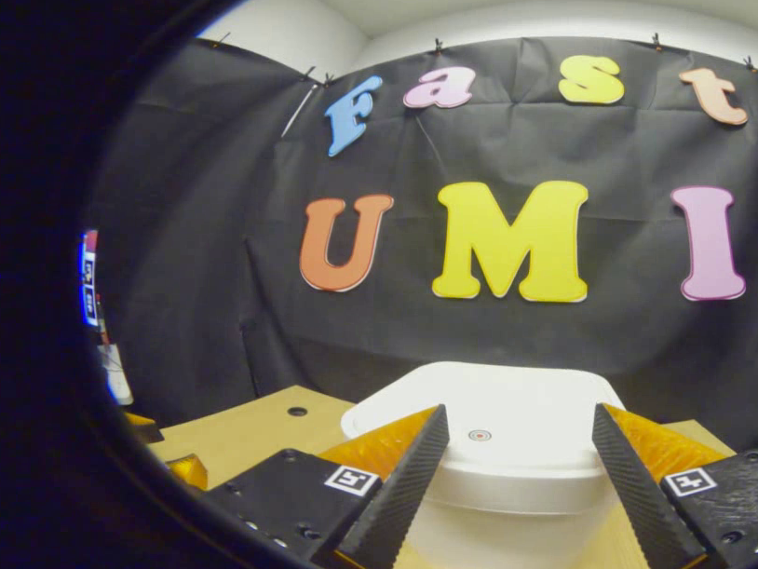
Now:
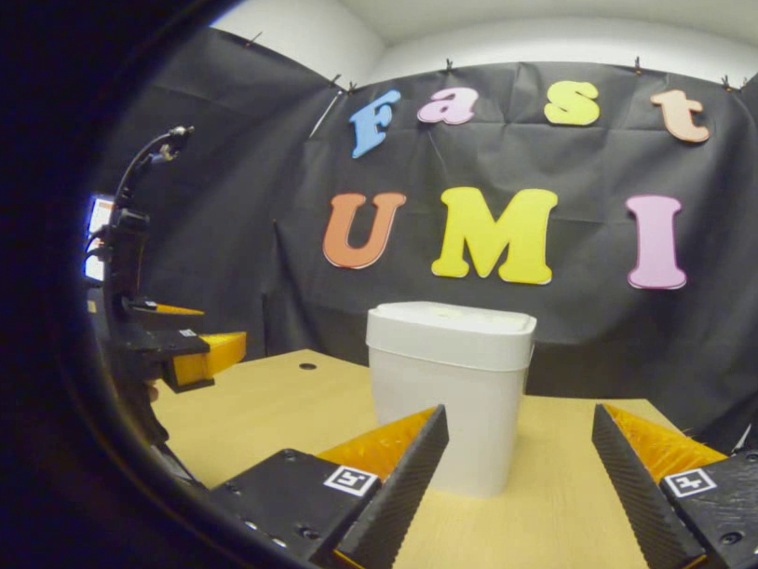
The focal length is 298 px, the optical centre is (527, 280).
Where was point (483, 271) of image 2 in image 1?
[499, 289]
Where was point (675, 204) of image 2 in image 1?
[726, 197]
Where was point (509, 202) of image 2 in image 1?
[526, 199]
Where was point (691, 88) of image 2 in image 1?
[718, 68]
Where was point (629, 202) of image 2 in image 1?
[674, 195]
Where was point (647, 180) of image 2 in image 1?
[690, 168]
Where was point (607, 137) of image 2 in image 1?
[636, 118]
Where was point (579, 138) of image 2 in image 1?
[604, 119]
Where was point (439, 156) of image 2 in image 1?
[432, 147]
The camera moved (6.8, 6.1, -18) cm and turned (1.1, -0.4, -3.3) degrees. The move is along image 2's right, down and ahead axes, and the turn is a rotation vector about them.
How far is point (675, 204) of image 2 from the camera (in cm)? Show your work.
In image 1: (726, 197)
Lens distortion: too large to triangulate
Depth ≈ 76.7 cm
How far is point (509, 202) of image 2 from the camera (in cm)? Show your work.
In image 1: (526, 199)
Lens distortion: too large to triangulate
Depth ≈ 85.1 cm
